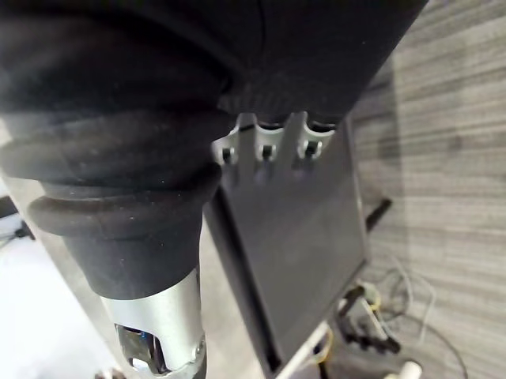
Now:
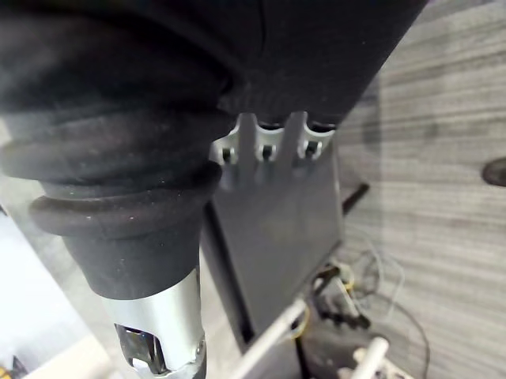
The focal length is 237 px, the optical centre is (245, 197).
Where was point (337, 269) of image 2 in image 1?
[362, 289]
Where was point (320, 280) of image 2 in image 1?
[344, 301]
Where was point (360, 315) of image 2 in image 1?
[389, 338]
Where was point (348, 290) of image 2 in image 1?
[374, 311]
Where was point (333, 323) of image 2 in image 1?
[359, 346]
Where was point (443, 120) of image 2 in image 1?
[466, 132]
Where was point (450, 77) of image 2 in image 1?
[470, 90]
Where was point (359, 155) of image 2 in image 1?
[379, 170]
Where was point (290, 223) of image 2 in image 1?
[313, 244]
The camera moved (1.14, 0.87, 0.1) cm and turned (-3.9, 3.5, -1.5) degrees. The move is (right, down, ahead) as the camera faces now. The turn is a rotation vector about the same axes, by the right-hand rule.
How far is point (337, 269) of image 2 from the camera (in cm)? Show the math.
Same point in image 1: (362, 289)
Lens distortion: small
With the camera's turn undone = (362, 289) rotated by (3.9, -3.5, 1.5) degrees = (340, 271)
Disparity in x = 340 - 337 = 3 px, too small to triangulate
Depth by eye ≈ 89.1 cm
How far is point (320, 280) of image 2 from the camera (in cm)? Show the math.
Same point in image 1: (344, 301)
Lens distortion: small
With the camera's turn undone = (344, 301) rotated by (3.9, -3.5, 1.5) degrees = (323, 282)
Disparity in x = 323 - 320 = 3 px, too small to triangulate
Depth by eye ≈ 92.1 cm
